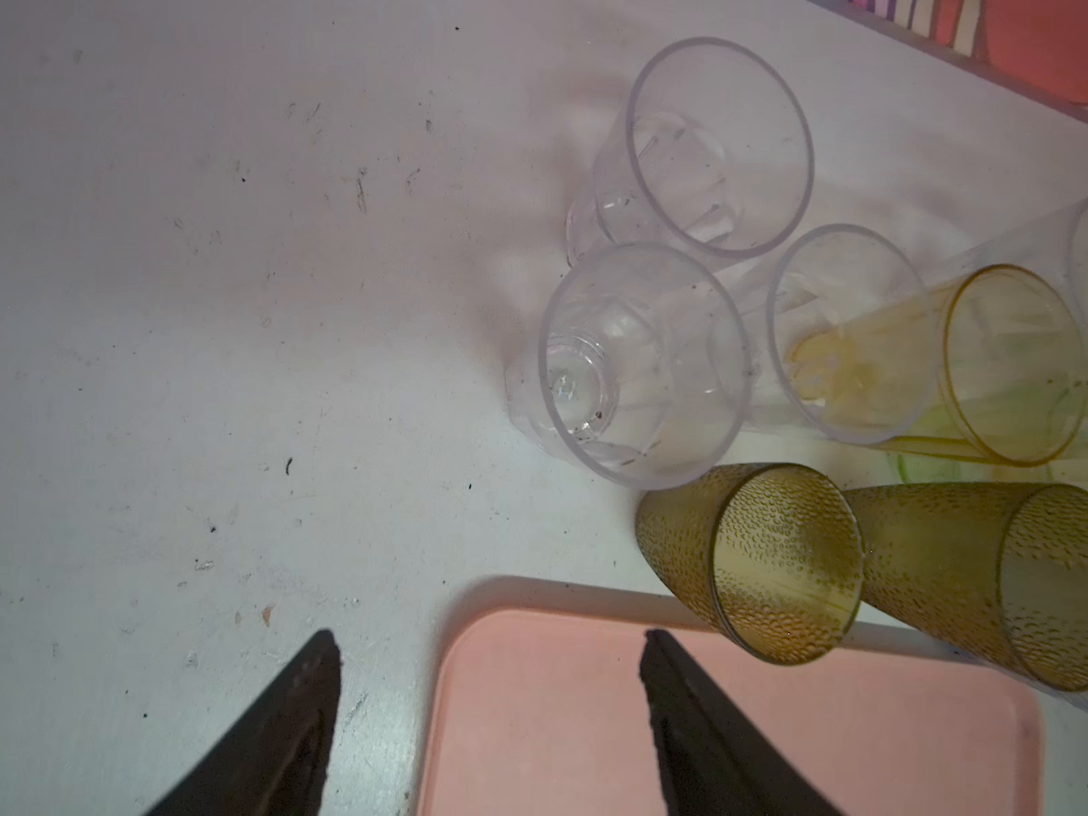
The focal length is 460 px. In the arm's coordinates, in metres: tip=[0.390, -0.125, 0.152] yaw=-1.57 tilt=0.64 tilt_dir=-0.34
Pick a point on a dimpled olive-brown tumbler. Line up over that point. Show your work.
Dimpled olive-brown tumbler: at (1001, 568)
Spot straight below the gripper: (424, 545)
Offset right in the picture ≈ 0.218 m
Offset up in the picture ≈ -0.002 m
Picture right, in the arm's axes = (cos(yaw), sin(yaw)) = (cos(-1.57), sin(-1.57)) = (0.001, -1.000)
Picture up, in the arm's axes = (-sin(yaw), cos(yaw)) = (1.000, 0.001)
Move = offset right × picture right + offset up × picture up = 0.218 × (0.001, -1.000) + (-0.002) × (1.000, 0.001) = (-0.002, -0.218) m
New position = tip + move = (0.390, -0.125) + (-0.002, -0.218) = (0.388, -0.343) m
Length of the move = √((-0.002)² + (-0.218)²) = 0.218 m
Already lined up (within 0.02 m)? 0.218 ≥ 0.02, so no
